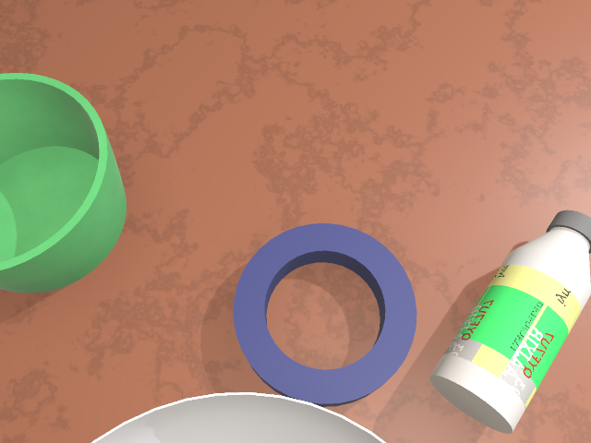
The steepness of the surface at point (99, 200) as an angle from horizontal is 85°.
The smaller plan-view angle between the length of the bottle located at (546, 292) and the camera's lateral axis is 52°.
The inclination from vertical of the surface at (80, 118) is 7°.
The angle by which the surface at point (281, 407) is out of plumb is 18°.
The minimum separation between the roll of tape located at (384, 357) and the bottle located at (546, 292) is 0.7 in.
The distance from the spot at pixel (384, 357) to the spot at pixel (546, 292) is 4.0 in.
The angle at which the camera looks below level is 67°.
